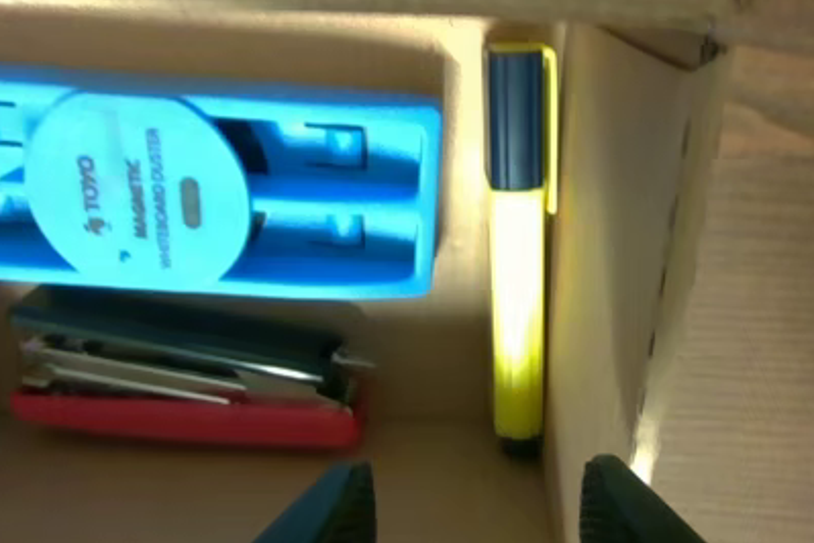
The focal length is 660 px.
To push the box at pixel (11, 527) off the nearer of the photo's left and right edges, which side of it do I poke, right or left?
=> Right
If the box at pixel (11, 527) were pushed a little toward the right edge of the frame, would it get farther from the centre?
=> No
